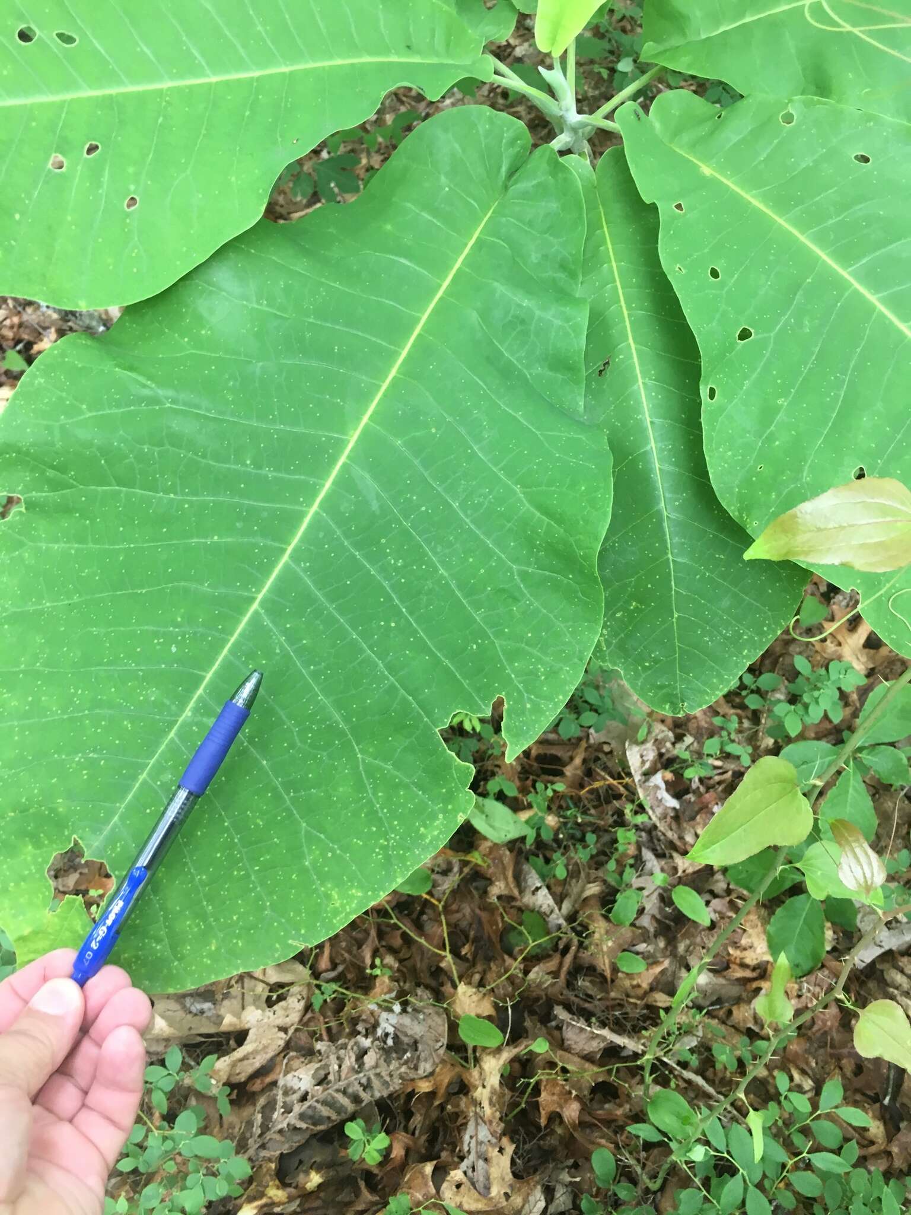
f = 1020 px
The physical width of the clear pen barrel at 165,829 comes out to 0.3 in.
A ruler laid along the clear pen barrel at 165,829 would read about 1.3 in.
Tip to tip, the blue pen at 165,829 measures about 5.2 in.
